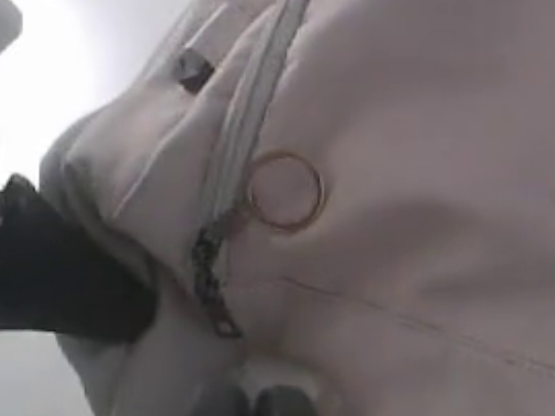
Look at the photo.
Prompt: How much is the distance from the point at (494, 134) to the point at (372, 198) in mm? A rough figure will do.
Response: Around 50 mm, point to point.

Prompt: What distance separates the point at (102, 361) from the camera in mm? A rough figure will do.
Response: The camera is 397 mm from the point at (102, 361).

Prompt: Taking 830 mm as the threshold, is the point at (494, 134) beyond it from the camera?
Response: No.

Prompt: depth from camera for the point at (372, 198)
(Unit: mm) A rough figure will do.
Response: Around 376 mm.

Prompt: Need depth of the point at (527, 116) from the camera. (Unit: mm) A rough figure will do.
Response: 371 mm, roughly.

Prompt: Tell me the distance from the camera to the point at (153, 165). (Unit: mm) A rough figure will do.
Response: That's 388 mm.

Prompt: What's the camera depth reading for the point at (442, 237) in mm? A rough figure will do.
Response: Somewhere near 370 mm.

